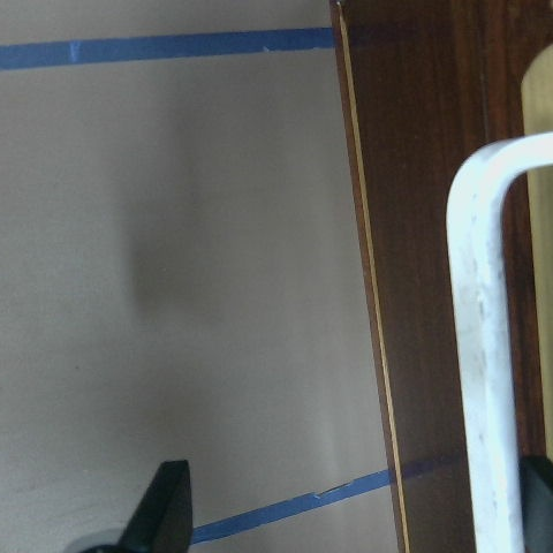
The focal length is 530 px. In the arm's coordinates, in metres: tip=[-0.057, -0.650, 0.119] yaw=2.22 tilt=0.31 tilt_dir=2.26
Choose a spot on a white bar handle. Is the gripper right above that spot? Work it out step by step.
White bar handle: at (482, 183)
Going straight down, the gripper lands at: (260, 367)
Error right in the image ≈ 0.019 m
Error up in the image ≈ 0.082 m
Image right, in the arm's axes = (cos(yaw), sin(yaw)) = (cos(2.22), sin(2.22)) = (-0.605, 0.797)
Image up, in the arm's axes = (-sin(yaw), cos(yaw)) = (-0.797, -0.605)
Move = error right × image right + error up × image up = 0.019 × (-0.605, 0.797) + 0.082 × (-0.797, -0.605) = (-0.077, -0.034) m
Target = tip + move = (-0.057, -0.650) + (-0.077, -0.034) = (-0.134, -0.684) m
Distance to move = √((-0.077)² + (-0.034)²) = 0.084 m
Lined up (within 0.02 m)? 0.084 ≥ 0.02, so no
